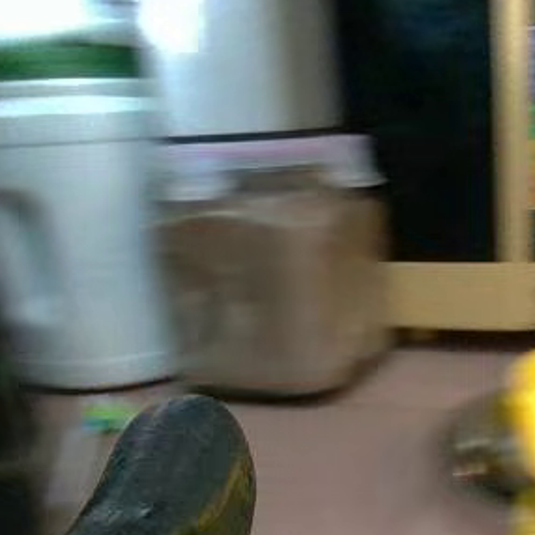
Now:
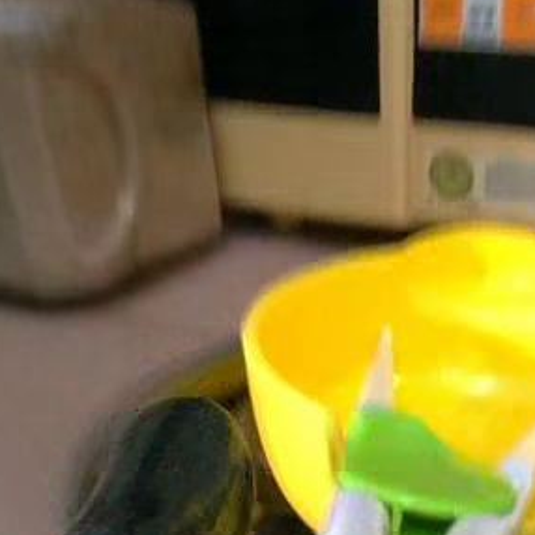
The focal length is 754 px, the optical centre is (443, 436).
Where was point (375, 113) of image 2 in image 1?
[500, 260]
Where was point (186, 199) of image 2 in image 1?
[378, 325]
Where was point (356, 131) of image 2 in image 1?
[488, 273]
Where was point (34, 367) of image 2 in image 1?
[317, 436]
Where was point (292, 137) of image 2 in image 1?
[443, 279]
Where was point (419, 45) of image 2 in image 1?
[532, 214]
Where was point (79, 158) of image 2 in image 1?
[331, 303]
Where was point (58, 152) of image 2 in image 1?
[321, 300]
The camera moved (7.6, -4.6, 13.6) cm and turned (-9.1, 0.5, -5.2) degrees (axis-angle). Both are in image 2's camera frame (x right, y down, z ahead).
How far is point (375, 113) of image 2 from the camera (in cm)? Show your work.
Match in image 1: (500, 260)
Lens distortion: small
Without the rotation = (500, 260) rotated by (9.1, -0.5, 5.2) degrees = (518, 134)
Disparity in x = 518 - 375 = 143 px
Pixels from centre = 518 - 443 = 75 px
Depth = (focal length * move right - pixels from centre * move ahead) / disparity = (754 * 7.6 - 75 * 13.6) / 143 = (5730.4 - 1020) / 143 = 4710.4 / 143 = 32.9 cm
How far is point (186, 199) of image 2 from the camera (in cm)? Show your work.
Match in image 1: (378, 325)
Lens distortion: small
Without the rotation = (378, 325) rotated by (9.1, -0.5, 5.2) degrees = (385, 193)
Disparity in x = 385 - 186 = 199 px
Pixels from centre = 385 - 443 = -58 px
Depth = (focal length * move right - pixels from centre * move ahead) / disparity = (754 * 7.6 - (-58) * 13.6) / 199 = (5730.4 - (-788.8)) / 199 = 6519.2 / 199 = 32.8 cm
